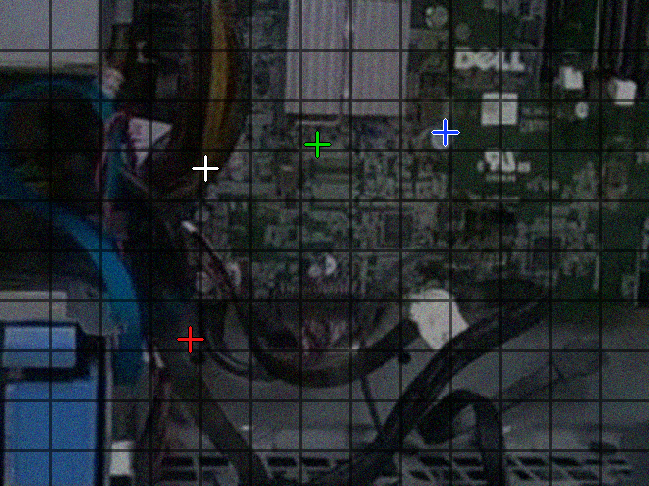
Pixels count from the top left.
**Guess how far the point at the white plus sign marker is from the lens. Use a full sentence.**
The depth of the point at the white plus sign marker is 280 millimetres.

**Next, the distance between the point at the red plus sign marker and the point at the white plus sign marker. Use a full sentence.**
A straight line from the point at the red plus sign marker to the point at the white plus sign marker would be 104 millimetres long.

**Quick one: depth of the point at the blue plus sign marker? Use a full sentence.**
Seen from the camera, the point at the blue plus sign marker lies at a depth of 356 millimetres.

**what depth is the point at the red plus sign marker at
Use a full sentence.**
Measured from the camera, the point at the red plus sign marker is 365 millimetres away.

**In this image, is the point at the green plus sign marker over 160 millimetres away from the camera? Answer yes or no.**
yes

